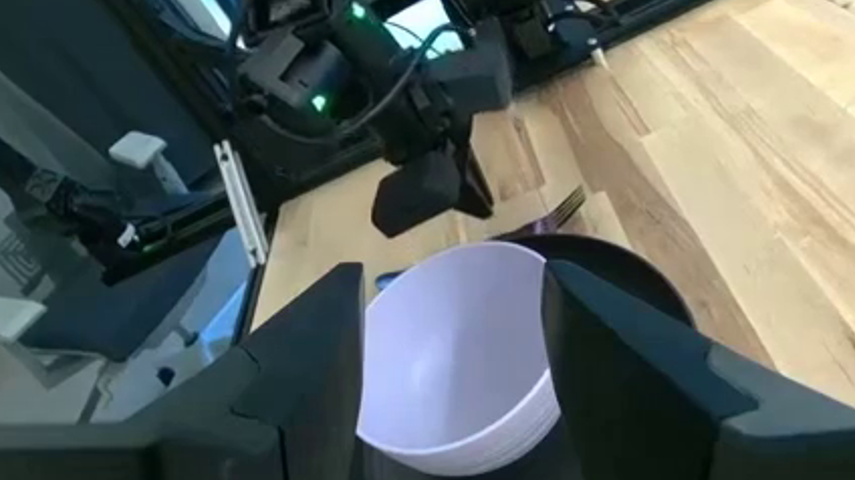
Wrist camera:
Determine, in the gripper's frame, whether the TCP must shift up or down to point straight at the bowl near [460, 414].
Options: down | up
down
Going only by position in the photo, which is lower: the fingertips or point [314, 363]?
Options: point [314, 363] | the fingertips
point [314, 363]
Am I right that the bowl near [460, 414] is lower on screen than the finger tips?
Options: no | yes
yes
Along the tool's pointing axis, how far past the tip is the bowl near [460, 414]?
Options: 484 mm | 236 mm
236 mm
